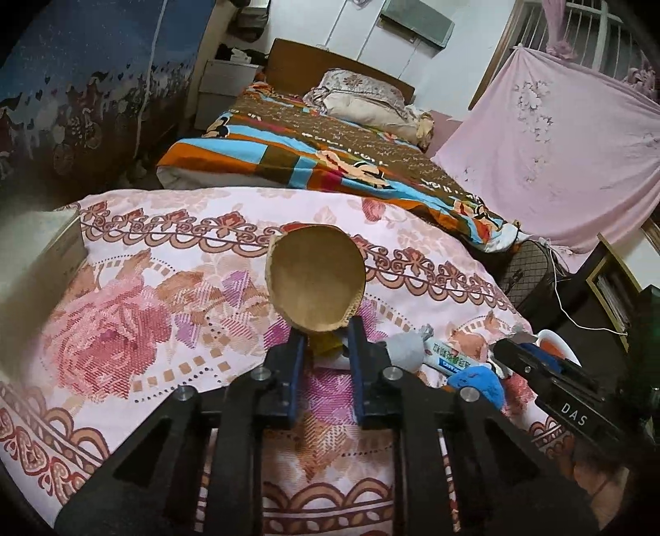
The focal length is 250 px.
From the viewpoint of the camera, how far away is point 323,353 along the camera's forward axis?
0.107 meters

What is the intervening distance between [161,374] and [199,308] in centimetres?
4.3

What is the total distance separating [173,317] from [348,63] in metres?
2.487

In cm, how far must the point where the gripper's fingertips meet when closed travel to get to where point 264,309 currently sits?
3.4

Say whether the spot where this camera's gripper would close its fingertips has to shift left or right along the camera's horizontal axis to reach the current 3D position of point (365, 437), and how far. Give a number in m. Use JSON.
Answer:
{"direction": "right", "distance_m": 0.019}

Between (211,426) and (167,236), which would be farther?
(167,236)

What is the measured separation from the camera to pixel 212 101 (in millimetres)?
1521

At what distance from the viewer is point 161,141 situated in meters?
1.068

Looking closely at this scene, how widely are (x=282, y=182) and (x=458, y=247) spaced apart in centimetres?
35.3

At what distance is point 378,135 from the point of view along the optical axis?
156.0 cm

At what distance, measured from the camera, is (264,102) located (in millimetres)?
1234

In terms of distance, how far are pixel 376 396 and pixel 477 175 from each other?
5.494 feet

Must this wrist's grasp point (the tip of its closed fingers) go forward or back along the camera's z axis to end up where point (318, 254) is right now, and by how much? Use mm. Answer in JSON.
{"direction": "back", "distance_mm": 26}

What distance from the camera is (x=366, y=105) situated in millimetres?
1630

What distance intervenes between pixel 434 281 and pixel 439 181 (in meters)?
1.147

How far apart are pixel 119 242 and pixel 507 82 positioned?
6.712 feet

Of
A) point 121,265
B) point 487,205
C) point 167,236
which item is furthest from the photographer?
point 487,205

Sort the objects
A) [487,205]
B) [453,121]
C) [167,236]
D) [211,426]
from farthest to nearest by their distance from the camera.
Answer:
[453,121] > [487,205] > [167,236] > [211,426]

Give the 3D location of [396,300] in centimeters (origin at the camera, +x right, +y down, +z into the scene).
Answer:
(4.9, 2.6, 17.0)

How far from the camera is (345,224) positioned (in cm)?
20.2

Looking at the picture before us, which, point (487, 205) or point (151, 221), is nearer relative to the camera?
point (151, 221)

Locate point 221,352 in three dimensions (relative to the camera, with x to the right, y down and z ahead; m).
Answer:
(-0.050, 0.043, 0.110)

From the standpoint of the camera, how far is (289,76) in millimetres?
1782

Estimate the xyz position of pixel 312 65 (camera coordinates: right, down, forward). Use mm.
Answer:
(-120, -1748, 1743)

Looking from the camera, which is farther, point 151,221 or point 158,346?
point 151,221

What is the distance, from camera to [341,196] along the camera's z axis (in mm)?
223

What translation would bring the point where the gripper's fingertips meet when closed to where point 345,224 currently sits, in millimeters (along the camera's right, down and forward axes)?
(16, -66, 71)
